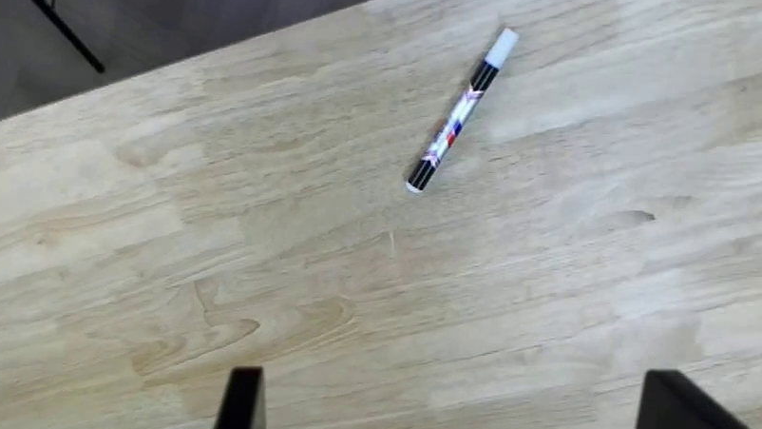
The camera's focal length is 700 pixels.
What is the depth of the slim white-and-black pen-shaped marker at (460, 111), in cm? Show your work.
Real size ≈ 14.7 cm
Edge pixels: (410, 191), (513, 31)
Size in pixels = √((513 - 410)² + (191 - 31)²) = 190 px
Depth = focal length × real size / size in pixels = 700 × 14.7 / 190 = 54.2 cm
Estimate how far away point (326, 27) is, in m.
0.560
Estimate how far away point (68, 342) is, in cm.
71.9
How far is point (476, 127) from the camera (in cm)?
58.7
